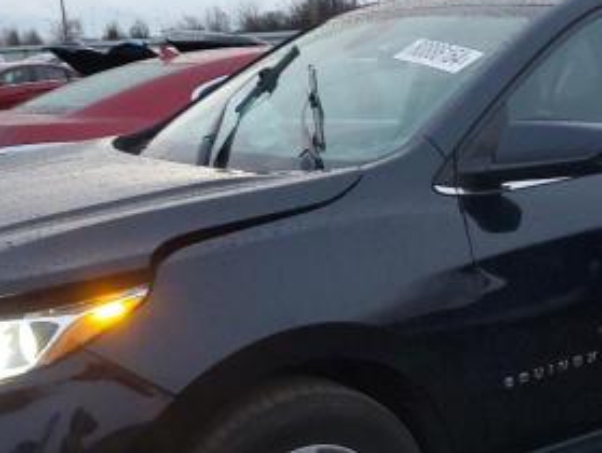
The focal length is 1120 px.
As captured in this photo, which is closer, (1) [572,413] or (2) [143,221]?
(2) [143,221]

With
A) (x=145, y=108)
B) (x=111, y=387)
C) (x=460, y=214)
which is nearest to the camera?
(x=111, y=387)

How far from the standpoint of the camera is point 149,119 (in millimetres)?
6899

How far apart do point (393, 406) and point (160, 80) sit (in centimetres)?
481

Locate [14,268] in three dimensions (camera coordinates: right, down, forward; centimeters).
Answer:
(-60, 9, 240)

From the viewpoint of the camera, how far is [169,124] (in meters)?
3.99

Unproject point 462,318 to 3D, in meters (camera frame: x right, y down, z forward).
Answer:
(0.40, 0.23, 2.74)

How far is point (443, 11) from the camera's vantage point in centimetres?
354

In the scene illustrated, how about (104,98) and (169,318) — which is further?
(104,98)

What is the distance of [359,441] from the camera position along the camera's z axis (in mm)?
2606

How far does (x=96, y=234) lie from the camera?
2.48 m

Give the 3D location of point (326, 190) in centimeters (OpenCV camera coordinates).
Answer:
(6, -8, 270)

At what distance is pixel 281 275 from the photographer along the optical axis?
253 cm

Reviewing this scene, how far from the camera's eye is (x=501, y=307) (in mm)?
2798

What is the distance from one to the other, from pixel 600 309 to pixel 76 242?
1406 millimetres

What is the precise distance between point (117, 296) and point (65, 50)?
34.4 feet

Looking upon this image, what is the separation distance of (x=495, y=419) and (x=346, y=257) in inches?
24.6

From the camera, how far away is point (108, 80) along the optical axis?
25.3ft

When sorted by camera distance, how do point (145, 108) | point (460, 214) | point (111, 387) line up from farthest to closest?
point (145, 108) → point (460, 214) → point (111, 387)

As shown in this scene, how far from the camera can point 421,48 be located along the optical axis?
3330mm

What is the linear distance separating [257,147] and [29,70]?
1929 centimetres

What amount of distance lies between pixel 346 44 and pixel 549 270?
121 centimetres

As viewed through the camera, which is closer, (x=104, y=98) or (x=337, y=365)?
(x=337, y=365)
